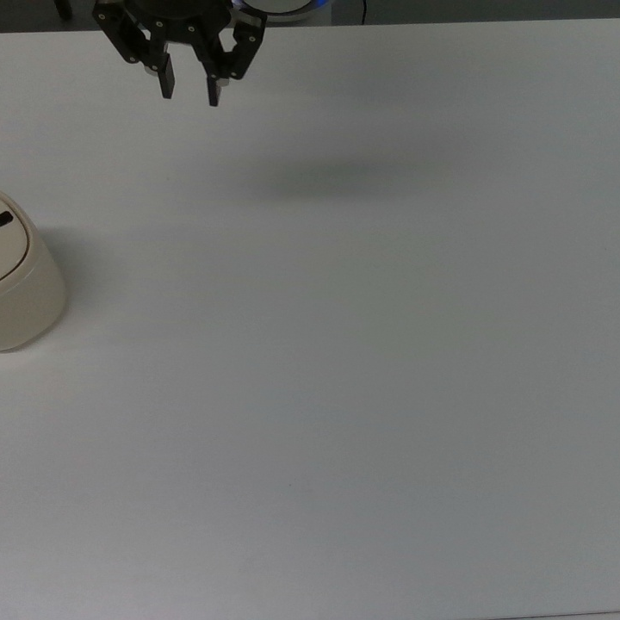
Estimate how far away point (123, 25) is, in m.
0.627
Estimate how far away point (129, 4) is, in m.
0.596
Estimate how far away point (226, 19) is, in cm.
60.0
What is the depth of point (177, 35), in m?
0.619
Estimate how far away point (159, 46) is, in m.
0.624
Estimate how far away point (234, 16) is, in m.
0.604
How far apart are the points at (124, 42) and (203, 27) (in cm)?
7.5
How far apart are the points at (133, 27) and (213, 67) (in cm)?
7.4
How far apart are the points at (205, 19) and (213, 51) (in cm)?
3.5
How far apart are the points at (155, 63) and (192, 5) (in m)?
0.103
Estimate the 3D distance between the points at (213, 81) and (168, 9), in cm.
10.8
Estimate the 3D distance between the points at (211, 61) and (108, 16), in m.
0.085
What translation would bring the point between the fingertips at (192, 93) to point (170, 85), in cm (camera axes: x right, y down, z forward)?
-1.9, -0.5, -0.5
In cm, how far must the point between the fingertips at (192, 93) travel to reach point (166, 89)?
2.5
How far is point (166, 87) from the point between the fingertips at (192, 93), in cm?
2.7
